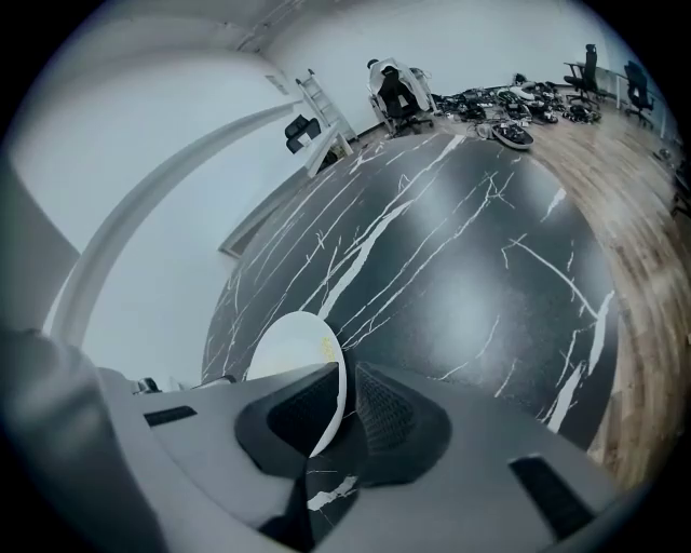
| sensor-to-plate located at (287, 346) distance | 15.7 centimeters |
